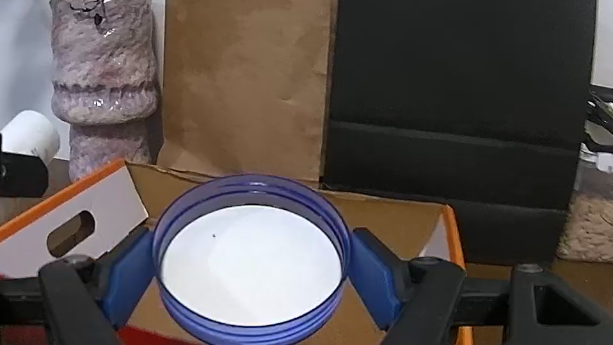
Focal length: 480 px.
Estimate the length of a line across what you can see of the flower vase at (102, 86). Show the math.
True span ≈ 12.4 cm
Edges: (53, 90), (157, 83)
Span in the image = √((157 - 53)² + (90 - 83)²) = 104 px
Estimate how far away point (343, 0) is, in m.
0.421
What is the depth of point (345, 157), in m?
0.448
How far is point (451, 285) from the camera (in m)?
0.083
